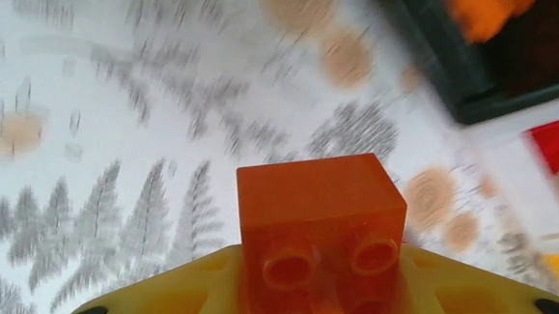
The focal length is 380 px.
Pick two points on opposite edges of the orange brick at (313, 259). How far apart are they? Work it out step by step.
True size ≈ 3.2 cm
Endpoints: (245, 264), (398, 253)
Apparent size = sqrt((398 - 245)^2 + (264 - 253)^2) = 153 px
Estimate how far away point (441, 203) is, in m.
0.242
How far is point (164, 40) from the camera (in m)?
0.159
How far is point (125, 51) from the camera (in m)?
0.154
